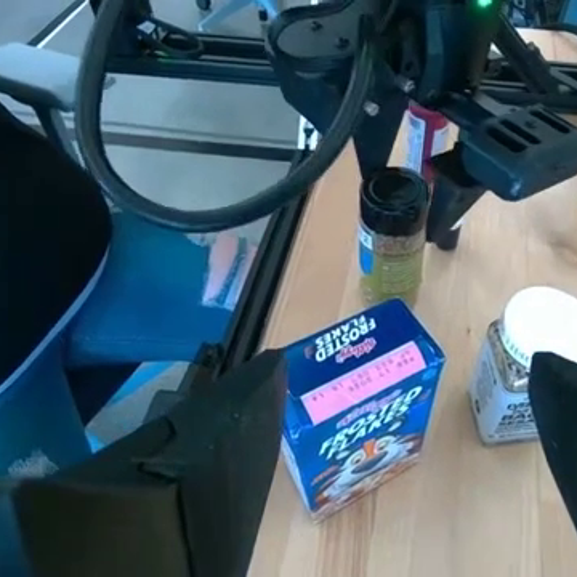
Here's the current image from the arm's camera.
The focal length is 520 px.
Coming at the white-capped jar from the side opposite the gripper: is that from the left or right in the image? Right.
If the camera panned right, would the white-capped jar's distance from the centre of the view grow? No.
